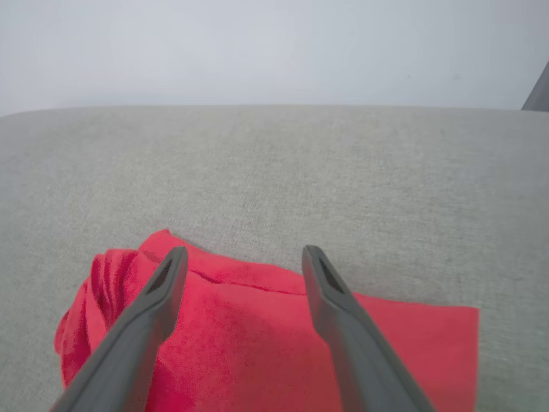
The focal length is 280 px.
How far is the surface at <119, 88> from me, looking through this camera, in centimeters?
About 54.4 centimeters.
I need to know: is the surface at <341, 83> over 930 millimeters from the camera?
Nope.
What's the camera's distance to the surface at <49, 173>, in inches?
About 12.4 inches.
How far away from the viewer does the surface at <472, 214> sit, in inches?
About 8.8 inches.
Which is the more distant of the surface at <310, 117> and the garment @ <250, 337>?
The surface at <310, 117>.
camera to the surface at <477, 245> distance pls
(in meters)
About 0.207 meters.
